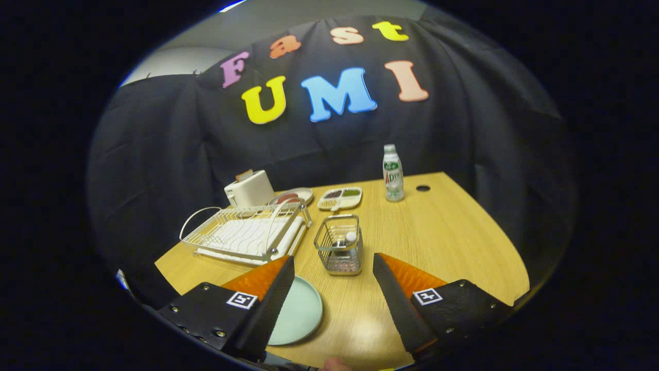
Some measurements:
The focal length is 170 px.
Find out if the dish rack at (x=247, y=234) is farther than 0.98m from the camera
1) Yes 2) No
2) No
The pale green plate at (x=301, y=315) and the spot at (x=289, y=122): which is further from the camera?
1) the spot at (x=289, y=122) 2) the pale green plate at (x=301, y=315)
1) the spot at (x=289, y=122)
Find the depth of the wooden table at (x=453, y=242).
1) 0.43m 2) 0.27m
2) 0.27m
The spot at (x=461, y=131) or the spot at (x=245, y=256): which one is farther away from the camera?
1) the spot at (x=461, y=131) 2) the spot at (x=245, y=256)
1) the spot at (x=461, y=131)
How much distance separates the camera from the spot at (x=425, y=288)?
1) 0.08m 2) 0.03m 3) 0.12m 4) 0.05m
1) 0.08m
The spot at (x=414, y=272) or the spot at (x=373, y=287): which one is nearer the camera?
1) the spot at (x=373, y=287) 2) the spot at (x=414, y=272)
2) the spot at (x=414, y=272)
